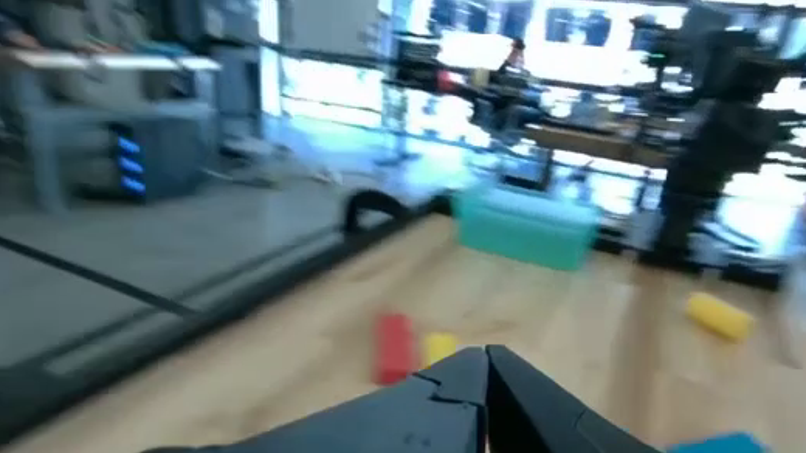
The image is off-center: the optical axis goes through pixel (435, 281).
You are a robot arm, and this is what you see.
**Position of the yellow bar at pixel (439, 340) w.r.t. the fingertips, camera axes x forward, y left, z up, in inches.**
(13.0, 0.3, -1.3)

